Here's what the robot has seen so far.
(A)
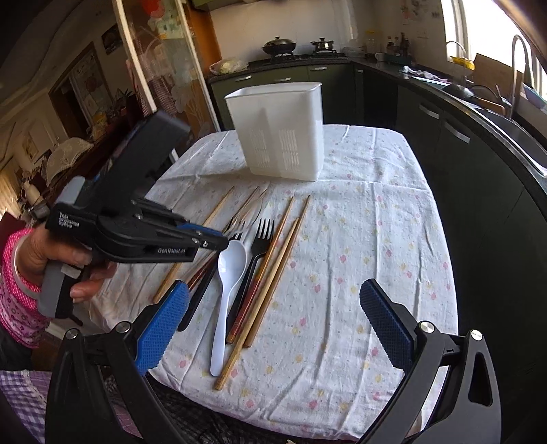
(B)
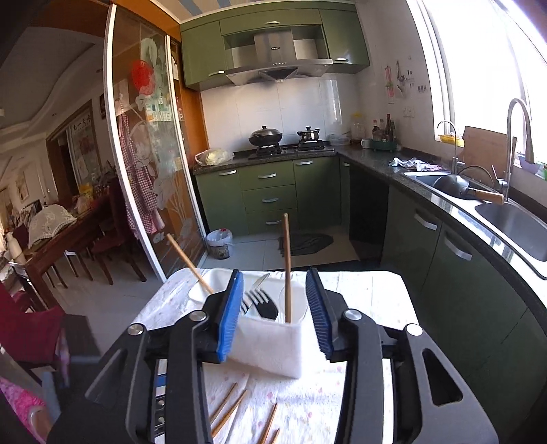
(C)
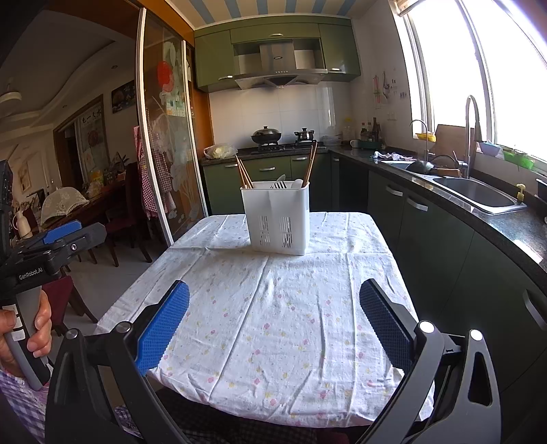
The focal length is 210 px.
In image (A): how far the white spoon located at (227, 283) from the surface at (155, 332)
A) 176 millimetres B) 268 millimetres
A

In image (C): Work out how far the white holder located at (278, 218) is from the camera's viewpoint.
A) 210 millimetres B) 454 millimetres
B

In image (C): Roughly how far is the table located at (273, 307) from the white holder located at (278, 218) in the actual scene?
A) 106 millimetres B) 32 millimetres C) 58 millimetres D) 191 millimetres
D

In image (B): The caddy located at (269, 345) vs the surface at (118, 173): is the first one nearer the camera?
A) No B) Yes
B

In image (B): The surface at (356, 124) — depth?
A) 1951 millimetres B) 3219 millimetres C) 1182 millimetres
A

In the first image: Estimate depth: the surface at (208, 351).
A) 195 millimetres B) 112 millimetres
A

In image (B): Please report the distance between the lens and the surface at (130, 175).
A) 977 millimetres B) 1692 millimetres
A

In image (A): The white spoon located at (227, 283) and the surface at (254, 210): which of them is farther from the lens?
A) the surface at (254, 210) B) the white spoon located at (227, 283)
A

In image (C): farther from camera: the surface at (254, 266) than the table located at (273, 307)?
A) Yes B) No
A

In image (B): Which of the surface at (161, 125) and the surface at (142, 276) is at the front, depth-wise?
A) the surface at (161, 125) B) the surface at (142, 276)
A

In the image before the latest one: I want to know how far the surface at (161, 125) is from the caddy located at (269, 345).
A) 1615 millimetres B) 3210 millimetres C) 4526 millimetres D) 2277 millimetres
A

